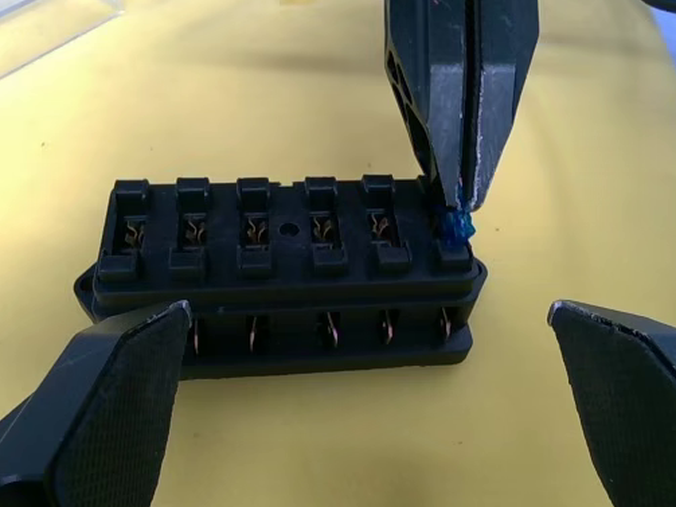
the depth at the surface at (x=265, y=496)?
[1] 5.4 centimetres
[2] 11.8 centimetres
[2]

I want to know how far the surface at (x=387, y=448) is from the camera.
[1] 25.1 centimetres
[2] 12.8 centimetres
[2]

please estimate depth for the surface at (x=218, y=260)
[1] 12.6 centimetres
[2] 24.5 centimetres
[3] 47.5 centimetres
[1]

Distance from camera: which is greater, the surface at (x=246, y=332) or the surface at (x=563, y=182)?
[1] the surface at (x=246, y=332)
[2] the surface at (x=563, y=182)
[2]

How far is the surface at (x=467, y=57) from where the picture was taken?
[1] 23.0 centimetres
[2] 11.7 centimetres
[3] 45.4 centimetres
[2]

